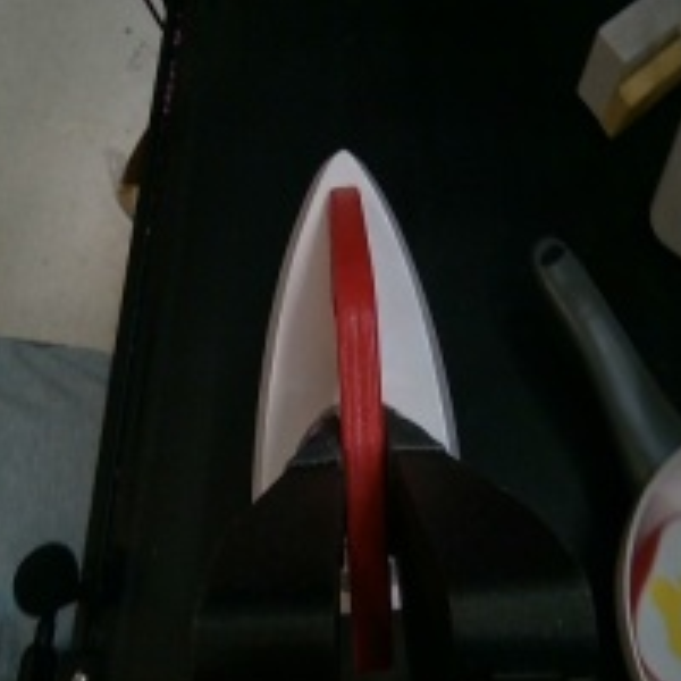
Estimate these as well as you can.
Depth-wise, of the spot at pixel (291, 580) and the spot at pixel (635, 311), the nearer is the spot at pixel (291, 580).
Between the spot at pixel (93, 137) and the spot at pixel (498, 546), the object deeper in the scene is the spot at pixel (93, 137).
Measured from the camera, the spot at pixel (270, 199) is 32.4 cm away.
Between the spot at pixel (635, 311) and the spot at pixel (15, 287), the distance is 123.5 cm.
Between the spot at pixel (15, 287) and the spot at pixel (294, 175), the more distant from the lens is the spot at pixel (15, 287).
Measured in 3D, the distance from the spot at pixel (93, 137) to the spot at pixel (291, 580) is 140.7 cm.
